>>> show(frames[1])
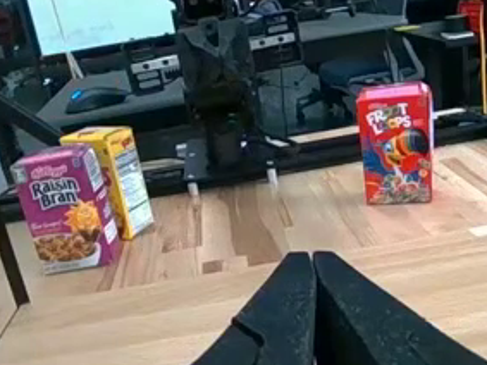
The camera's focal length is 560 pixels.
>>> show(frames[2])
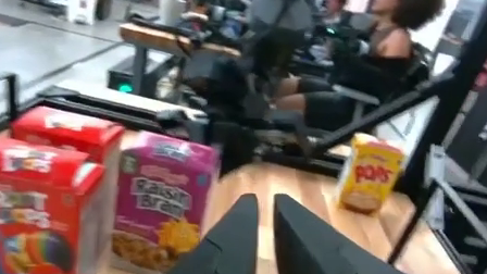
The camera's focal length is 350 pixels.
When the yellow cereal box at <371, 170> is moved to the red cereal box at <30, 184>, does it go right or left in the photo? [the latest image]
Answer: Left.
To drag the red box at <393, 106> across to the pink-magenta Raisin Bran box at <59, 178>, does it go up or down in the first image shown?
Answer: Down.
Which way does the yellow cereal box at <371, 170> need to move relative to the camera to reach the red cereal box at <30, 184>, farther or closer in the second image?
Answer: Closer.
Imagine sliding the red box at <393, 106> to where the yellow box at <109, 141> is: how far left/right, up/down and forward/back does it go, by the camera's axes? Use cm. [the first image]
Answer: Left: 30.0 cm, down: 3.7 cm and forward: 1.5 cm.
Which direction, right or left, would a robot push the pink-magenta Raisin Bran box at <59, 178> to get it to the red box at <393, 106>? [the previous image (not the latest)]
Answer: Right.
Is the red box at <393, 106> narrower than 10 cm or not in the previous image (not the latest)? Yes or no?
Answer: Yes.
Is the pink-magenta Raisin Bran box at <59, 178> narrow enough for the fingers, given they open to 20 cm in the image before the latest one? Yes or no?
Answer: Yes.
